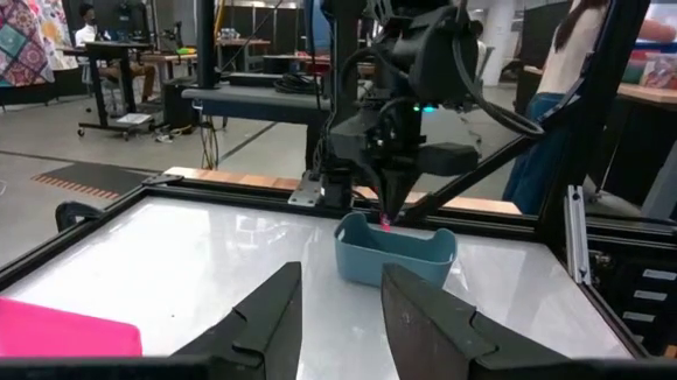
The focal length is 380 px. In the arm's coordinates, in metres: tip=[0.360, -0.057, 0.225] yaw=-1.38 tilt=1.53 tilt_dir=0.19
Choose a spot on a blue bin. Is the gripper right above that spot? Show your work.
Blue bin: pixel (361, 266)
Spot straight below the gripper: below the picture
Gap right in the picture ≈ 0.069 m
Gap up in the picture ≈ 0.323 m
Picture right, in the arm's axes = (cos(yaw), sin(yaw)) = (cos(-1.38), sin(-1.38)) = (0.190, -0.982)
Picture up, in the arm's axes = (-sin(yaw), cos(yaw)) = (0.982, 0.190)
Move = gap right × picture right + gap up × picture up = 0.069 × (0.190, -0.982) + 0.323 × (0.982, 0.190) = (0.330, -0.006) m
Goal = tip + move = (0.360, -0.057) + (0.330, -0.006) = (0.690, -0.063) m
Length of the move = √(0.330² + (-0.006)²) = 0.330 m
Lined up (within 0.02 m)? 0.330 ≥ 0.02, so no
